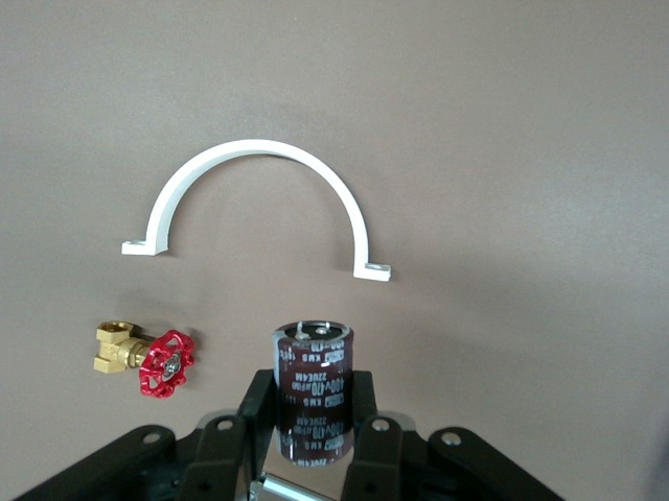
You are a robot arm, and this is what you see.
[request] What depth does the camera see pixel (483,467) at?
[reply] 98mm
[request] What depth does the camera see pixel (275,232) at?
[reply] 316mm
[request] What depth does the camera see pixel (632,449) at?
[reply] 332mm
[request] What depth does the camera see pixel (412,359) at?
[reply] 327mm
